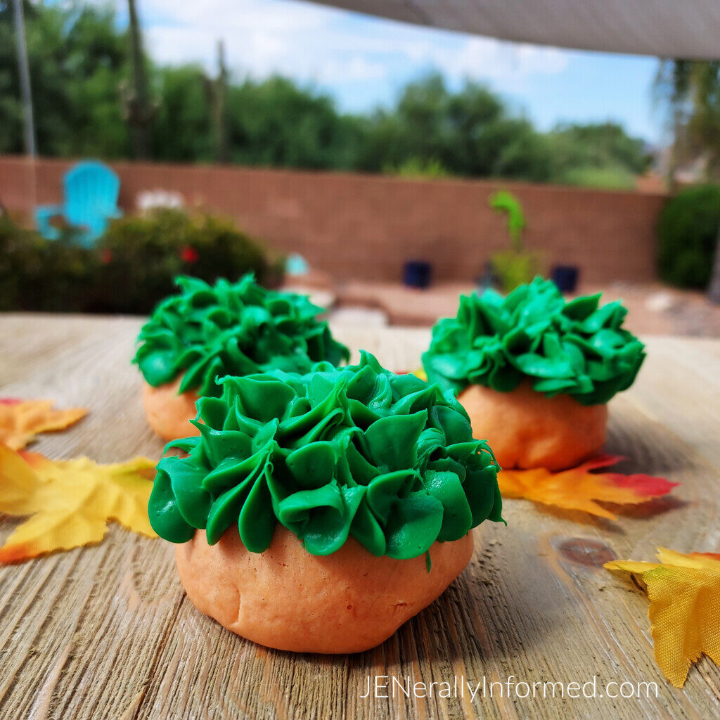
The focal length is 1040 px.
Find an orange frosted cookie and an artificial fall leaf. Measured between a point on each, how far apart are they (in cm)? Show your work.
Orange frosted cookie: pixel (324, 503), depth ≈ 19.4 cm
Artificial fall leaf: pixel (582, 486), depth ≈ 26.5 cm
Difference across the image ≈ 6.4 cm
Depth difference = 26.5 - 19.4 = 7.1 cm
Total distance = sqrt(difference across the image^2 + depth difference^2) = sqrt(6.4^2 + 7.1^2) = 9.6 cm
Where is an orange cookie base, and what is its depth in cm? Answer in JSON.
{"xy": [313, 589], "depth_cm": 20.1}
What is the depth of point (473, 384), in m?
0.272
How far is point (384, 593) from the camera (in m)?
0.203
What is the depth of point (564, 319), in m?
0.271
